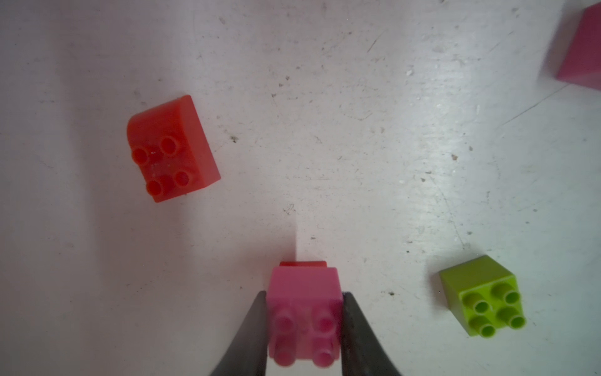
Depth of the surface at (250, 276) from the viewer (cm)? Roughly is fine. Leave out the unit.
14
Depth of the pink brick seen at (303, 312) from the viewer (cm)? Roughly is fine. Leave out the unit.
8
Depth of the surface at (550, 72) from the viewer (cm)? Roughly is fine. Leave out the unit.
11
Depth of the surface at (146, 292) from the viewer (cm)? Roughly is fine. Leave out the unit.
15
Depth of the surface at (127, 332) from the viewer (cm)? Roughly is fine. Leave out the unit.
16
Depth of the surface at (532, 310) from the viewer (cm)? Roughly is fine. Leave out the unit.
14
